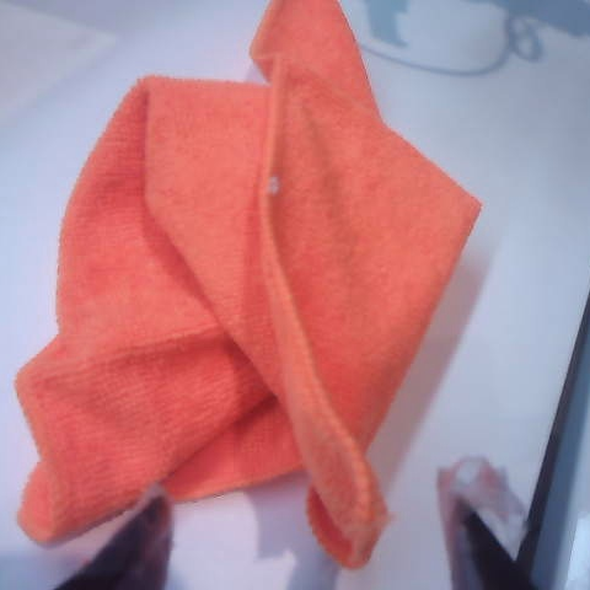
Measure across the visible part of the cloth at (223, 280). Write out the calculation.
Real size ≈ 12.1 cm
Opposite edges: (62, 233), (419, 339)
Size in the image = √((419 - 62)² + (339 - 233)²) = 372 px
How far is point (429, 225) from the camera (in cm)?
20.5
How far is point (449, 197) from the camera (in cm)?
21.6
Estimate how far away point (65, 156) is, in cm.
22.7
